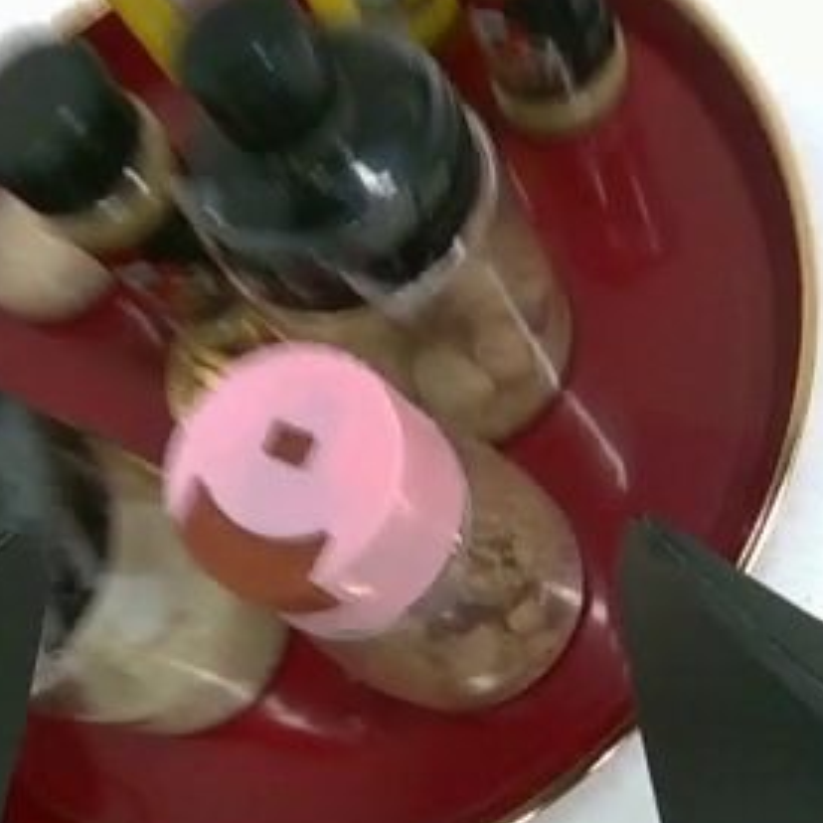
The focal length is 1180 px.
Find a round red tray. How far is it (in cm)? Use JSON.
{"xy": [332, 794], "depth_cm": 29.5}
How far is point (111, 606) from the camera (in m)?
0.245
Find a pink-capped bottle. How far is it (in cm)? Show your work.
Position in the image: (383, 532)
Opposite edges: (305, 631), (445, 434)
Span in the image = sqrt((445 - 305)^2 + (631 - 434)^2) = 242 px
True span: about 4.5 cm
Depth = focal length * true span / span in the image = 1180 * 4.5 / 242 = 21.9 cm
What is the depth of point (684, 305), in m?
0.304
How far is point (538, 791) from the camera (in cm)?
25.8
